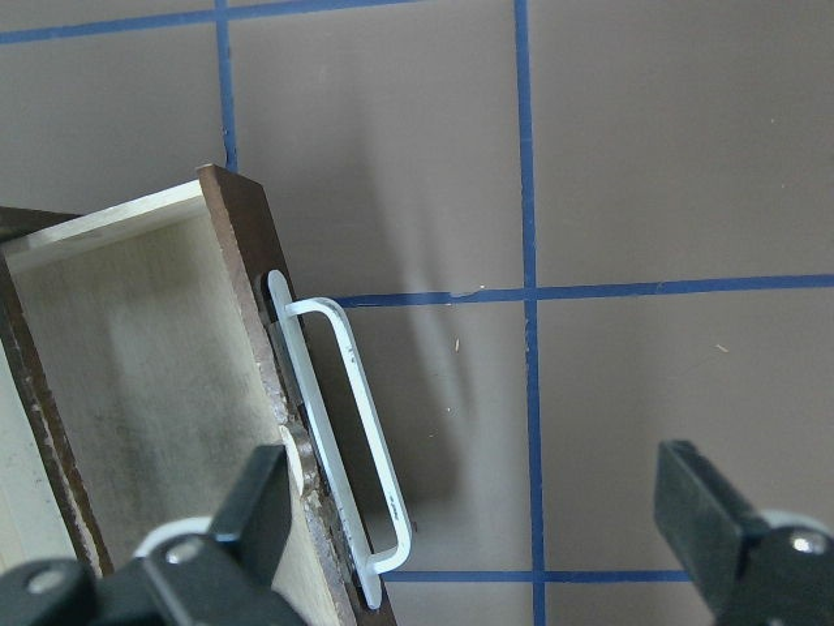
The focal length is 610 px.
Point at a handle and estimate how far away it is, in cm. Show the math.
Pixel: (372, 564)
Edge pixels: (307, 300), (389, 569)
Size in pixels = √((389 - 307)² + (569 - 300)²) = 281 px
Actual size ≈ 16.0 cm
Distance from the camera = focal length × actual size / size in pixels = 610 × 16.0 / 281 = 34.7 cm
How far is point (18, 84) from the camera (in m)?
0.499
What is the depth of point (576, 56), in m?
0.456
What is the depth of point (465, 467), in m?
0.498
